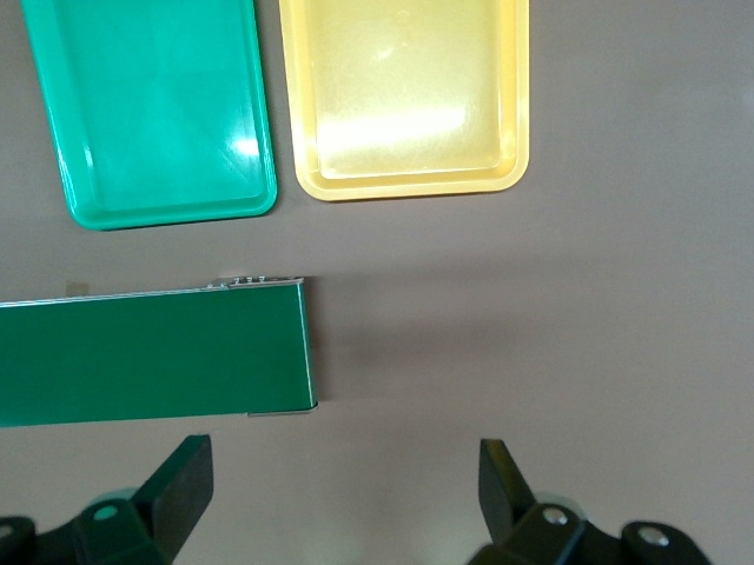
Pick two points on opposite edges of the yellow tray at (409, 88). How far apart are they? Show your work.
Real span ≈ 26.6 cm
Edges: (290, 100), (528, 100)
Span in pixels = 528 − 290 = 238 px
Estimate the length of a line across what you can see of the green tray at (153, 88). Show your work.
Real span ≈ 25.1 cm
Edges: (48, 119), (263, 92)
Span in pixels = √((263 − 48)² + (119 − 92)²) = 217 px
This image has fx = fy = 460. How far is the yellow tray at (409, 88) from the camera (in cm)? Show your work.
Depth = focal length × real span / span in pixels = 460 × 26.6 / 238 = 51.4 cm
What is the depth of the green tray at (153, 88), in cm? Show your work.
Depth = focal length × real span / span in pixels = 460 × 25.1 / 217 = 53.2 cm
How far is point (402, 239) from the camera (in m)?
0.561
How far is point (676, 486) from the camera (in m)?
0.618
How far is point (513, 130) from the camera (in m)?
0.522
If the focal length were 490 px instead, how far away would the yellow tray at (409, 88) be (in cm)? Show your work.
Depth = focal length × real span / span in pixels = 490 × 26.6 / 238 = 54.8 cm
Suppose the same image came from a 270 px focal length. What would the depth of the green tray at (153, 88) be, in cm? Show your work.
Depth = focal length × real span / span in pixels = 270 × 25.1 / 217 = 31.2 cm
